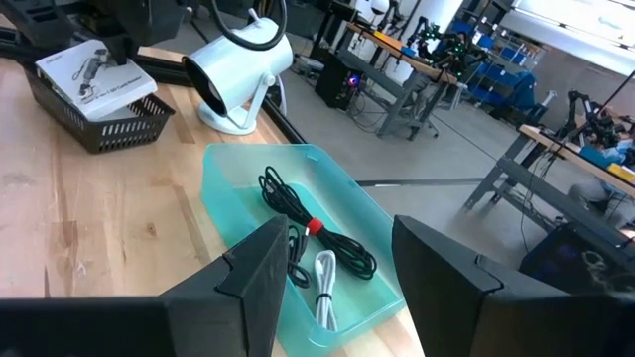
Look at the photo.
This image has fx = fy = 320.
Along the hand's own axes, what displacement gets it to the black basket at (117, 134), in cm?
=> 24.6 left, 3.2 down and 27.9 forward
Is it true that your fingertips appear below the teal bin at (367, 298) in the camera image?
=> No
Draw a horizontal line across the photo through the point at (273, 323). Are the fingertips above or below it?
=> Above
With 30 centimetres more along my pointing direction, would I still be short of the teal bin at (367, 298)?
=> No
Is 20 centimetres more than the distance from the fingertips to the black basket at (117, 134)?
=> No
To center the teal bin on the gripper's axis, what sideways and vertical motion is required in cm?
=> 4.9 right and 20.7 down
